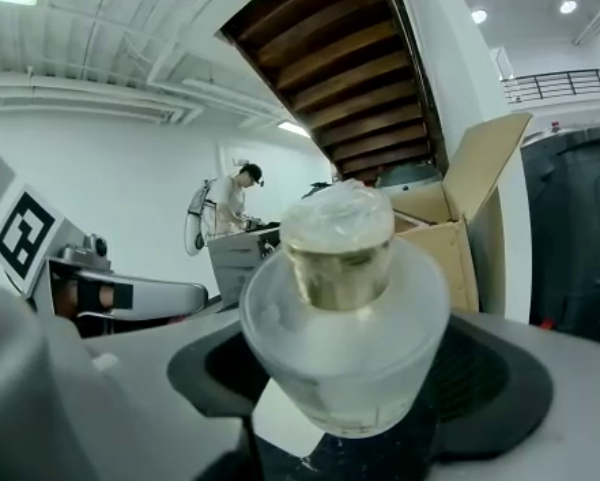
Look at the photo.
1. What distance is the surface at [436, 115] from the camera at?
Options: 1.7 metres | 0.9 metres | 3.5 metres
1.7 metres
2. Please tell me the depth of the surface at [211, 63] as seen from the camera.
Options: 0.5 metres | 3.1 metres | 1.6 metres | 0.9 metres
1.6 metres
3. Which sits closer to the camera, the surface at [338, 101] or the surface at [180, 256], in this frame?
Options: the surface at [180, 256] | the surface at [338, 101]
the surface at [338, 101]
